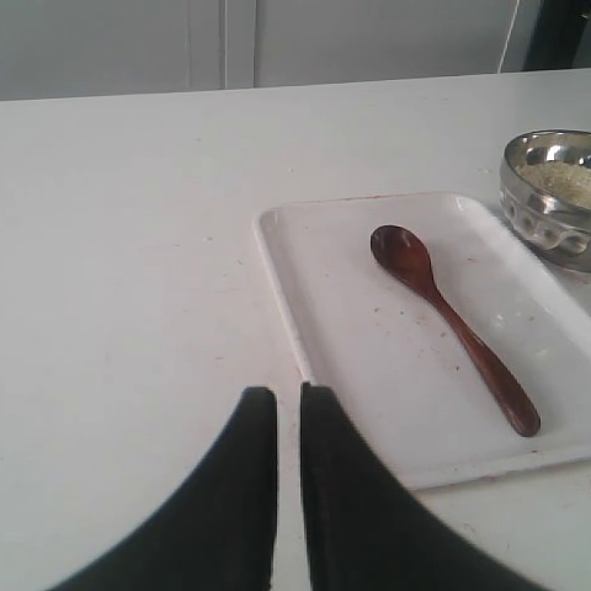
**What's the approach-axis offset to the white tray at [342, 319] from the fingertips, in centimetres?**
29.1cm

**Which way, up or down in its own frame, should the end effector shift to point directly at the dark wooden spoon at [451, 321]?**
down

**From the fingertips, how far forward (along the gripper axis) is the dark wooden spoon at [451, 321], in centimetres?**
28.9cm

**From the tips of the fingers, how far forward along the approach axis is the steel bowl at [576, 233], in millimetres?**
341mm

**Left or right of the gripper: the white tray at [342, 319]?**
right

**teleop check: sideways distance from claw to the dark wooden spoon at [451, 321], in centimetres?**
right by 12.1cm

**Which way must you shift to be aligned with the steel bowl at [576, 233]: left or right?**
right

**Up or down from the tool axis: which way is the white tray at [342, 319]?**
down

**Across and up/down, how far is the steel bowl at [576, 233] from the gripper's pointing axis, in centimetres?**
right by 22.4cm and down by 6.5cm

